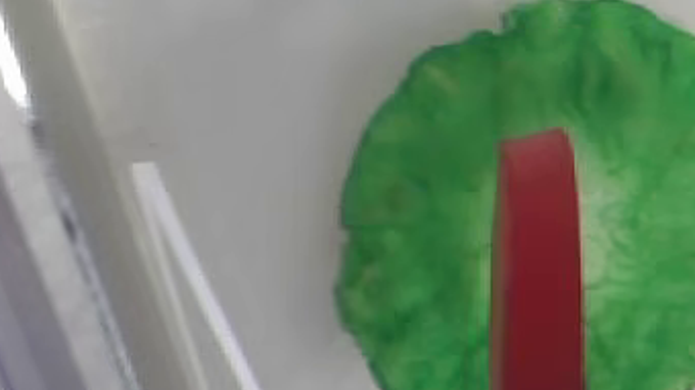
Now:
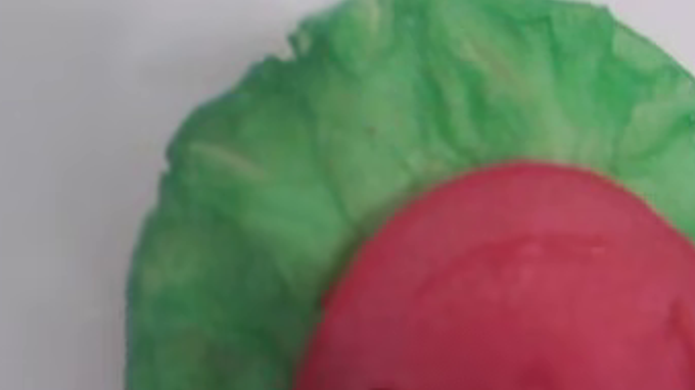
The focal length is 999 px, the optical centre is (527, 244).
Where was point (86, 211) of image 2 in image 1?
[348, 74]
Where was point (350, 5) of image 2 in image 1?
[546, 3]
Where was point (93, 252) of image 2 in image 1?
[345, 99]
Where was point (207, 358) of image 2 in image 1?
[394, 191]
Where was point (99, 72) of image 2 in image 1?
out of view
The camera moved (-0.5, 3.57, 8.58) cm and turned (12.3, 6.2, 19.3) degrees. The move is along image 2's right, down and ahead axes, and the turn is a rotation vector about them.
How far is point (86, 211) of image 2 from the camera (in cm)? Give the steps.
Same point in image 1: (348, 74)
Lens distortion: small
Corrected for the turn = (348, 74) rotated by (-12.3, -6.2, -19.3) degrees = (226, 373)
Disparity in y = 373 - 211 = 162 px
Pixels from centre = 373 - 244 = 129 px
Depth = (focal length * move down - pixels from centre * move ahead) / disparity = (999 * 3.57 - 129 * 8.58) / 162 = (3566.43 - 1106.82) / 162 = 2459.61 / 162 = 15.2 cm
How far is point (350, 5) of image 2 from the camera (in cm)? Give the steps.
Same point in image 1: (546, 3)
Lens distortion: small
Corrected for the turn = (546, 3) rotated by (-12.3, -6.2, -19.3) degrees = (396, 242)
Disparity in y = 242 - 5 = 237 px
Pixels from centre = 242 - 244 = -2 px
Depth = (focal length * move down - pixels from centre * move ahead) / disparity = (999 * 3.57 - (-2) * 8.58) / 237 = (3566.43 - (-17.16)) / 237 = 3583.59 / 237 = 15.1 cm
